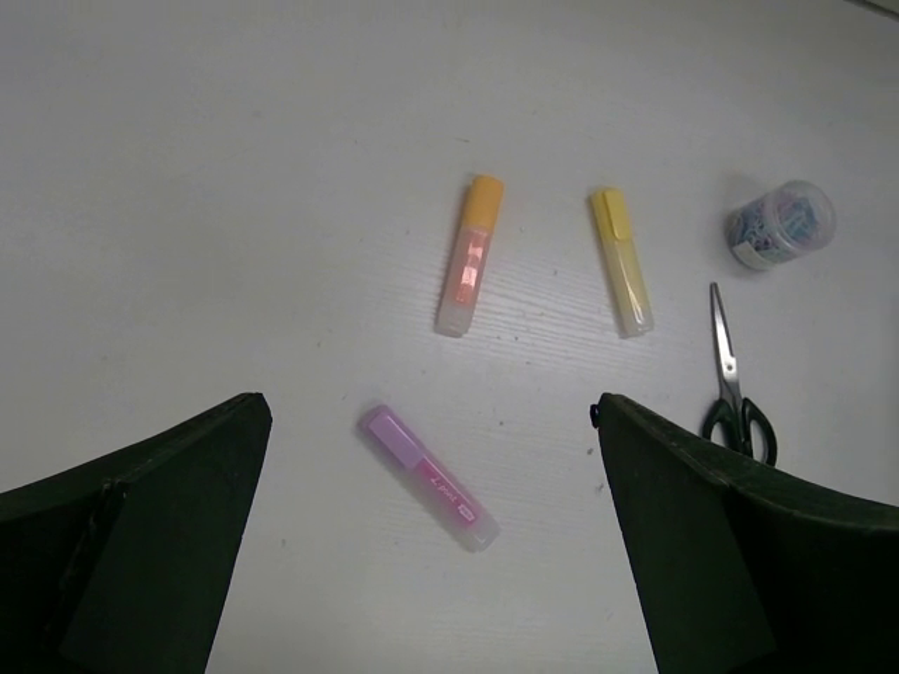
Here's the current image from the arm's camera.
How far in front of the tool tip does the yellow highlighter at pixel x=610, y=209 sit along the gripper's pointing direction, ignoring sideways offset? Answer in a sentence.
The axial distance from the jaws to the yellow highlighter at pixel x=610, y=209 is 26.4 centimetres.
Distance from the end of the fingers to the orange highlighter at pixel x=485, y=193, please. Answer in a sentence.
Right now, the orange highlighter at pixel x=485, y=193 is 27.9 centimetres from the gripper tips.
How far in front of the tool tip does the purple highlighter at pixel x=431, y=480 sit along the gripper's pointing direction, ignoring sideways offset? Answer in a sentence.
The approach-axis offset between the TCP and the purple highlighter at pixel x=431, y=480 is 7.5 centimetres.
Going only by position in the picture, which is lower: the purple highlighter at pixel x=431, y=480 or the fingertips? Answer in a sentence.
The purple highlighter at pixel x=431, y=480 is lower in the picture.
